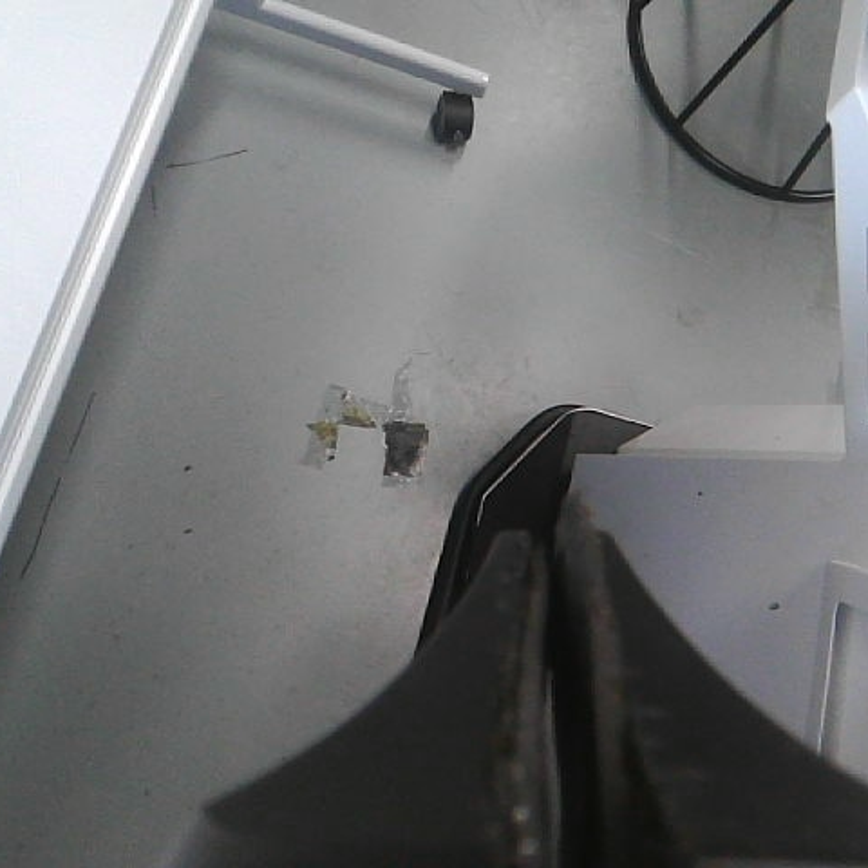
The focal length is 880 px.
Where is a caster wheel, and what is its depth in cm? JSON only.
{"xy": [454, 113], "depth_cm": 109.3}
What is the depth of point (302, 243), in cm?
105.8
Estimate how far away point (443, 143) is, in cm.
113.6
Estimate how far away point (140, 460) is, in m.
0.956
